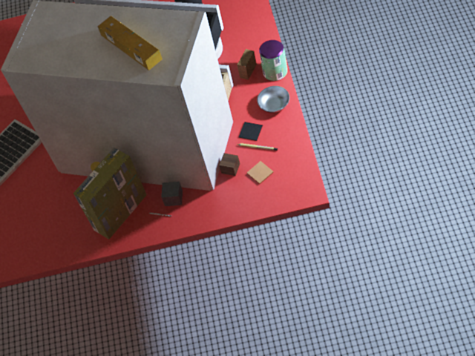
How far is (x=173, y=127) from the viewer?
89.15 inches

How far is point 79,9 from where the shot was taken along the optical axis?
2.302 metres

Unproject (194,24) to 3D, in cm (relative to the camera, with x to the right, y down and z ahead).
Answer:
(-10.8, -38.5, 221.3)

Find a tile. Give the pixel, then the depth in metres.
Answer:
(260,172), 2.495 metres

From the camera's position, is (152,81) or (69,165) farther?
(69,165)

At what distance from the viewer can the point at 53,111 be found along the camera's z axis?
232.9 cm

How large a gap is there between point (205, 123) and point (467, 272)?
4.003 ft

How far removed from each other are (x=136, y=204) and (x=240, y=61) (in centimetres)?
54.0

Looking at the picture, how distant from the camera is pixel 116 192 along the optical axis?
93.71 inches

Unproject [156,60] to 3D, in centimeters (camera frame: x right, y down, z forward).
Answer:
(-19.5, -28.5, 215.1)

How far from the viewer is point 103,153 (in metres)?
2.452

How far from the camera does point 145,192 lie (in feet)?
8.210

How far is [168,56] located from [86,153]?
461 mm

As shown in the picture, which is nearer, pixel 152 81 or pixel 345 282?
pixel 152 81

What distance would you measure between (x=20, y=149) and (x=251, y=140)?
698 mm

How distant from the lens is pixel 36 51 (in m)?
2.241

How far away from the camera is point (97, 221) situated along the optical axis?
2.381 metres

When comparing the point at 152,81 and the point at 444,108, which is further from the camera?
the point at 444,108
